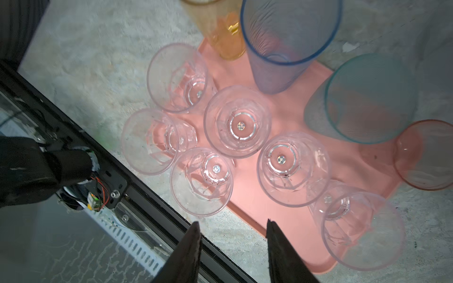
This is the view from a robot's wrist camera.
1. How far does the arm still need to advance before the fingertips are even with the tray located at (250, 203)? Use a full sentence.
Only counting the approach direction, the tray located at (250, 203) is forward of the fingertip plane by 0.144 metres.
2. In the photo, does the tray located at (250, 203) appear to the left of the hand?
No.
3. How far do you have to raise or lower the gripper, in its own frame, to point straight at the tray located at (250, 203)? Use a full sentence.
The gripper's vertical error to the tray located at (250, 203), expressed in its own frame, is 0.134 metres down.
